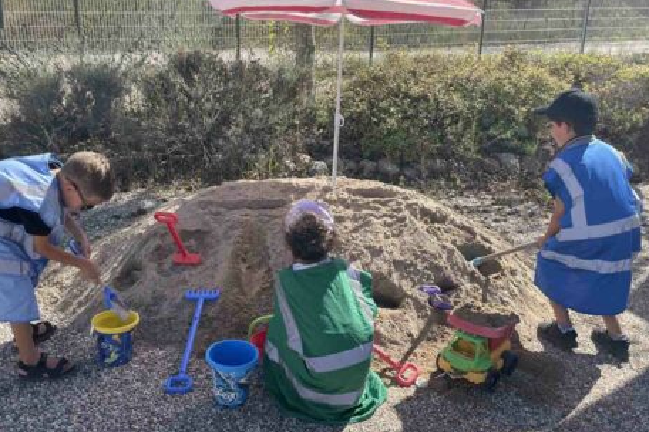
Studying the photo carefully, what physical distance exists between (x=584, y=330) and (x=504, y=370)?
3.36 feet

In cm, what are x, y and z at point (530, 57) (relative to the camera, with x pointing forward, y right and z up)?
(1089, 341, 264)

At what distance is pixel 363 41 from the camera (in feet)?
44.3

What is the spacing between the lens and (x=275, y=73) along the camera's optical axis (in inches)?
308

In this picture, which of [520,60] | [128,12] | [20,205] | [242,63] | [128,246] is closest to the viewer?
[20,205]

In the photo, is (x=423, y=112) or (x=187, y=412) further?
(x=423, y=112)

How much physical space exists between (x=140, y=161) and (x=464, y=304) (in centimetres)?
452

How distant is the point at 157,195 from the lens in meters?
6.52

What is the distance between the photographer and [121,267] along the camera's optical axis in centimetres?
416

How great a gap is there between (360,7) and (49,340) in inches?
104

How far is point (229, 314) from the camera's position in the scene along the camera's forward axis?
3.79 metres

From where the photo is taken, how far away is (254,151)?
23.3 feet

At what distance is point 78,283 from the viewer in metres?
4.36

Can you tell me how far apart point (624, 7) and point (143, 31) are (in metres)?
13.0

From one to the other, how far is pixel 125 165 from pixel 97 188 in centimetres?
411

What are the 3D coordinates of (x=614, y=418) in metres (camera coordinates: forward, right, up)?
(3.26, 1.41, -0.99)

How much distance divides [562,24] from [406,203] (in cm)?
1409

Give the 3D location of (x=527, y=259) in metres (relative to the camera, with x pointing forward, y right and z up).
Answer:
(5.19, 1.59, -0.34)

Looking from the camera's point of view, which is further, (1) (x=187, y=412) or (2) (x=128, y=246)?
(2) (x=128, y=246)

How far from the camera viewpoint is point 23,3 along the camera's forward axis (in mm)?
12939

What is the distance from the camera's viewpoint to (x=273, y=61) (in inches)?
330

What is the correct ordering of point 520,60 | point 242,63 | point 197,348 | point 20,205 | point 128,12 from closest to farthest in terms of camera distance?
point 20,205
point 197,348
point 242,63
point 520,60
point 128,12

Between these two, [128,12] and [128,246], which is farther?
[128,12]
